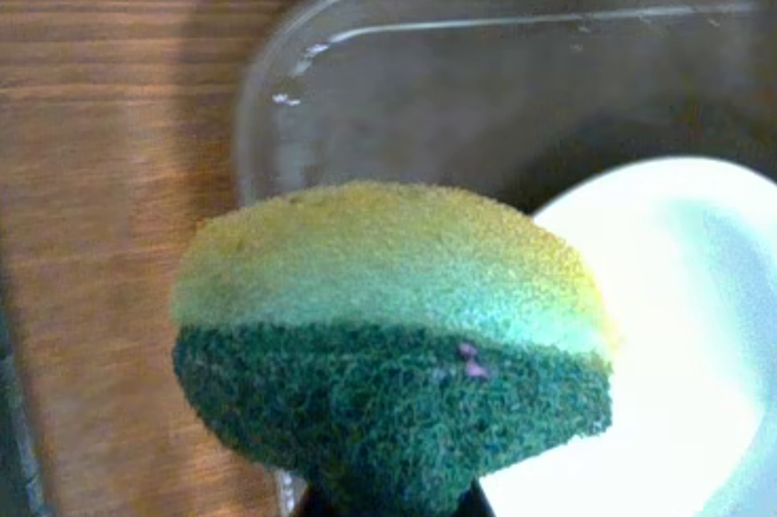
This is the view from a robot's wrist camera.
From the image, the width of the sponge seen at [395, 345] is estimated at 4.4cm.
